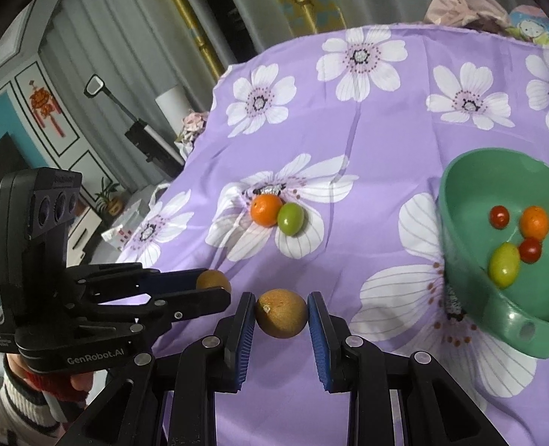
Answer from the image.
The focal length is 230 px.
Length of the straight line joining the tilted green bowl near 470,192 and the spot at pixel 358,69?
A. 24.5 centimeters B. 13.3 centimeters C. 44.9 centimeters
C. 44.9 centimeters
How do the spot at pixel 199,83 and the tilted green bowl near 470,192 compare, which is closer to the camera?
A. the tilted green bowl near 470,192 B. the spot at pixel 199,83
A. the tilted green bowl near 470,192
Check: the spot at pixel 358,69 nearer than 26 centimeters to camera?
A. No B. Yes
A. No
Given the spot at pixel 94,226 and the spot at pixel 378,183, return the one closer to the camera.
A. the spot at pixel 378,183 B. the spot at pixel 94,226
A. the spot at pixel 378,183
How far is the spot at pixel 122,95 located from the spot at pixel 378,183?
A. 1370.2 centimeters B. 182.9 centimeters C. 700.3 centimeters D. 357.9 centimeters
B. 182.9 centimeters
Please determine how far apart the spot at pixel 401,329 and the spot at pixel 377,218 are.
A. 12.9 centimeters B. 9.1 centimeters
A. 12.9 centimeters
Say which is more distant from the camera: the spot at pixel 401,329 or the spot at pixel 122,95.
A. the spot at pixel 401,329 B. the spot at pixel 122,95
B. the spot at pixel 122,95
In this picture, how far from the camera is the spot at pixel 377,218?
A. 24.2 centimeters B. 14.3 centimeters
A. 24.2 centimeters
